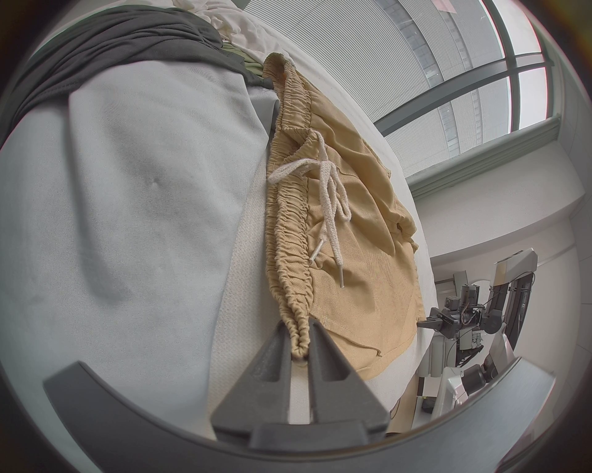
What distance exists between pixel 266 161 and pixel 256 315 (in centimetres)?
11.8

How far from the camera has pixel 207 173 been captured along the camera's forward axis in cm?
7.8

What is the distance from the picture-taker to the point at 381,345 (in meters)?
0.151

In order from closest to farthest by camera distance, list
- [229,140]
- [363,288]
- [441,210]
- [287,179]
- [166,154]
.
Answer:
[166,154] → [229,140] → [287,179] → [363,288] → [441,210]

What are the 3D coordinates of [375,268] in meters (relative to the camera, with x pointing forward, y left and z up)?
(0.189, -0.102, -0.039)

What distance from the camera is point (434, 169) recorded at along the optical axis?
1.287 meters

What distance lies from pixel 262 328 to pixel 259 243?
2.15 inches

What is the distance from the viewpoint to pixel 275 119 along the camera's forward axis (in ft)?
0.432

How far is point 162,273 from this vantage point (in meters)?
0.056

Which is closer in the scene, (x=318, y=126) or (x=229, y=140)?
(x=229, y=140)

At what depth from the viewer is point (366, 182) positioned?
181mm

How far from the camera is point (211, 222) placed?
7.9 centimetres

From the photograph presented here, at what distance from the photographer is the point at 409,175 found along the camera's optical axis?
1.514 meters

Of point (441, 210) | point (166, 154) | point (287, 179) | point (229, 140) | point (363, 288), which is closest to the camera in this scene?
point (166, 154)

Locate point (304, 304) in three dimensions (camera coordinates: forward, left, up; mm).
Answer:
(87, -5, -38)

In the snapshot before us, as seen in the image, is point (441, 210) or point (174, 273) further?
point (441, 210)

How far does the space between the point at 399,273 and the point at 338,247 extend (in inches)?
8.59

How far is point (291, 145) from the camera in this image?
130mm

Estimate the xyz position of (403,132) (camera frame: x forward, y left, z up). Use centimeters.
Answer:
(108.0, -94.5, 91.9)

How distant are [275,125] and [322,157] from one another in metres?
0.061

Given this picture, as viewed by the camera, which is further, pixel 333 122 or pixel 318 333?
pixel 333 122

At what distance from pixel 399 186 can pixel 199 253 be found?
0.804m

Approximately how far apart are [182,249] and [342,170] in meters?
0.159
